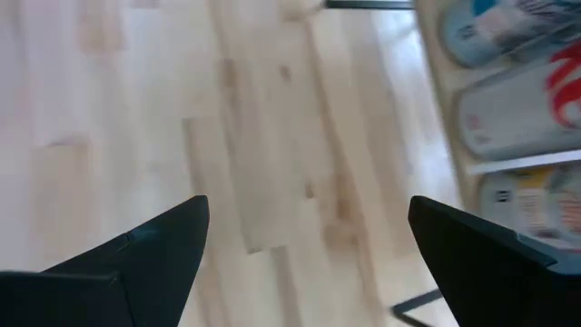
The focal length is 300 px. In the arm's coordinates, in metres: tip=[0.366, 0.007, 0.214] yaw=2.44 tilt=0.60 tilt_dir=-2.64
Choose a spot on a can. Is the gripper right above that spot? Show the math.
Can: at (519, 107)
Where the gripper would land: (249, 217)
Offset right in the image: about 0.145 m
Offset up in the image: about 0.066 m
Image right, in the arm's axes = (cos(yaw), sin(yaw)) = (cos(2.44), sin(2.44)) = (-0.764, 0.645)
Image up, in the arm's axes = (-sin(yaw), cos(yaw)) = (-0.645, -0.764)
Move = offset right * image right + offset up * image up = 0.145 * (-0.764, 0.645) + 0.066 * (-0.645, -0.764) = (-0.153, 0.043) m
Target = tip + move = (0.366, 0.007) + (-0.153, 0.043) = (0.213, 0.050) m
Length of the move = sqrt((-0.153)^2 + 0.043^2) = 0.159 m
Lined up (within 0.02 m)? 0.159 >= 0.02, so no
